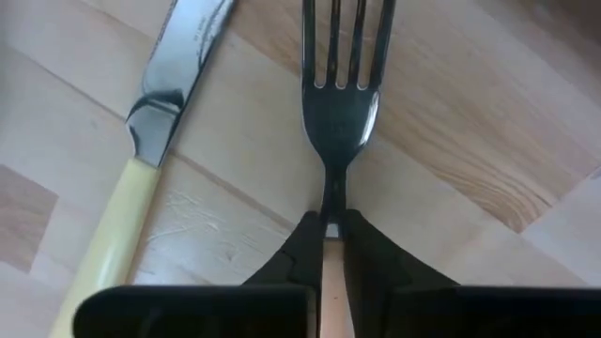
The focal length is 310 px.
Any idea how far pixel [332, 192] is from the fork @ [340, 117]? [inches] 0.8
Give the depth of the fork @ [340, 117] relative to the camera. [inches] 3.1
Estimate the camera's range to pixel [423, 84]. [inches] 3.0
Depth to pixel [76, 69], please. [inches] 3.1
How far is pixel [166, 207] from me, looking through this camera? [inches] 3.7
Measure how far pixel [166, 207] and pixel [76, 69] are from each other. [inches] 1.7
